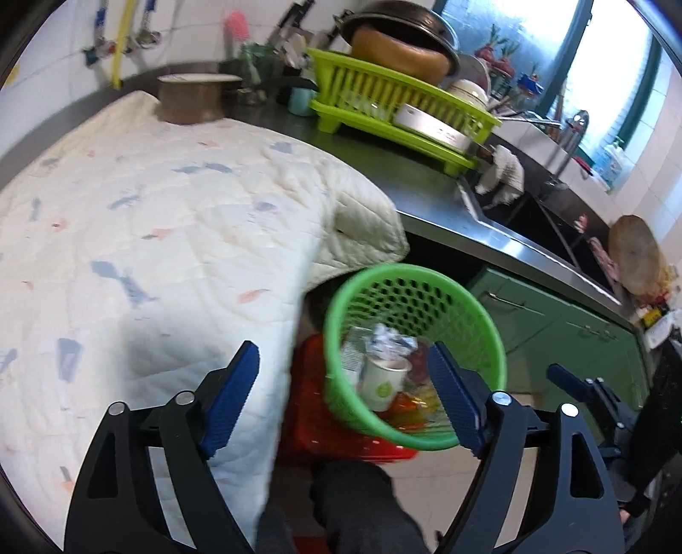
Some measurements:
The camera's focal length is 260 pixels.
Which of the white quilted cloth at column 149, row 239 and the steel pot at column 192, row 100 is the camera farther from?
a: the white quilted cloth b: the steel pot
b
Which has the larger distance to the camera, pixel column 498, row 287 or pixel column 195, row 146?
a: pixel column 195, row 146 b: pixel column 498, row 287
b
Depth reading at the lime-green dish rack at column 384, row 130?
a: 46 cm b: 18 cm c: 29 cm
a
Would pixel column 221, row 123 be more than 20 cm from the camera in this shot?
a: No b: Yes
b
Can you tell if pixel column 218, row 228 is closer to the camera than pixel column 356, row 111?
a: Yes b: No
a
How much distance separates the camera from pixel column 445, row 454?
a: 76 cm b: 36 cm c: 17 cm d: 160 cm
a
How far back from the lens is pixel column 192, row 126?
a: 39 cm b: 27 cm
a
